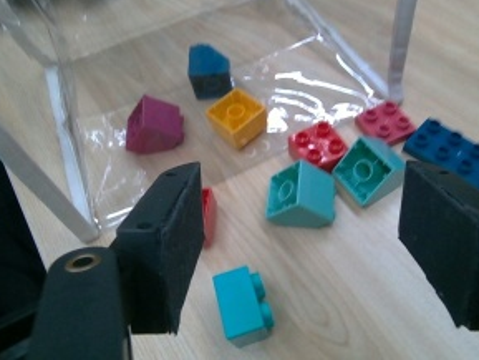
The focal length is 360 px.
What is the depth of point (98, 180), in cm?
26.0
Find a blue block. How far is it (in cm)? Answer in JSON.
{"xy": [436, 145], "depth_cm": 24.4}
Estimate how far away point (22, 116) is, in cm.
30.5
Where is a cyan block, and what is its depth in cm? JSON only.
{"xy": [302, 188], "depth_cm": 21.0}
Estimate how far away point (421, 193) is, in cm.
9.2
